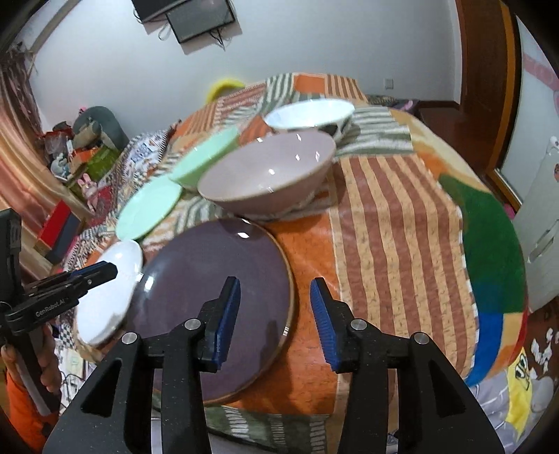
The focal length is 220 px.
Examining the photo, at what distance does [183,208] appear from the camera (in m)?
0.324

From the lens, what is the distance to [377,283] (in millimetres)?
158

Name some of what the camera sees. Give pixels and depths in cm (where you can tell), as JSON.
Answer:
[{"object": "blurred green bowl", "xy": [202, 159]}, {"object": "pink bowl", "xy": [267, 174], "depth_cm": 27.6}, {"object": "dark monitor", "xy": [198, 17]}, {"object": "striped patchwork cloth", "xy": [394, 223], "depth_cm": 17.6}]

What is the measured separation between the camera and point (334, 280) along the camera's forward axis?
16.5 centimetres

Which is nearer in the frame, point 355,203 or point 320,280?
point 320,280

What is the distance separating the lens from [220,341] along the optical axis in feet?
0.230

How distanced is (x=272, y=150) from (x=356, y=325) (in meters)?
0.252

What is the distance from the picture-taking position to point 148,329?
18.6 cm

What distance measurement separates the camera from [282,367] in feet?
0.452

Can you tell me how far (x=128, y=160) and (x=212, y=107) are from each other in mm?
409

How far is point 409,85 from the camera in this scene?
4.103 ft

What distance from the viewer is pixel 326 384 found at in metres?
0.121

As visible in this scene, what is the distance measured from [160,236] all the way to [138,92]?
1581mm

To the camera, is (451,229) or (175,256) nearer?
(451,229)

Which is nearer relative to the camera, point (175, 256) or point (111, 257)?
point (175, 256)

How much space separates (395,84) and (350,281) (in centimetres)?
192.0

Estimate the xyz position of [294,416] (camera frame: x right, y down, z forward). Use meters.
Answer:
(0.015, 0.133, 0.113)

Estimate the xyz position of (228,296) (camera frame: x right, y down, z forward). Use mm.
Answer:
(-21, 30, 95)
